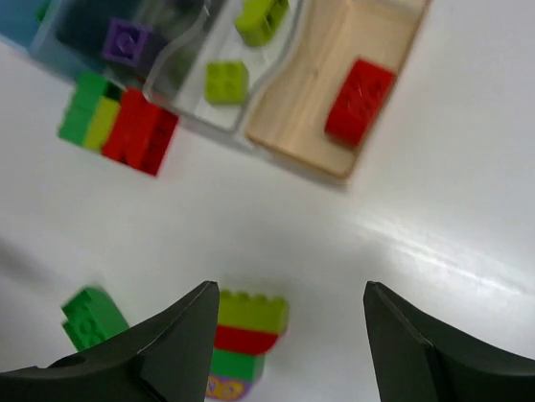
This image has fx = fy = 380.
Taking the yellow-green brick at pixel (x=105, y=114) as the starting point, is the long green brick at pixel (x=262, y=314) up or down in the frame?
Answer:
Down.
Left or right: which way does the yellow-green brick at pixel (x=105, y=114) travel to reach the long green brick at pixel (x=262, y=314) in this shot?
Answer:
Right.
Which direction on screen, down or up, brings the yellow-green brick at pixel (x=105, y=114) to the small green brick at pixel (x=231, y=365)?
Answer:
Down.
Would a rightward motion of the gripper carry it toward the small green brick at pixel (x=231, y=365)?
Answer:
No.
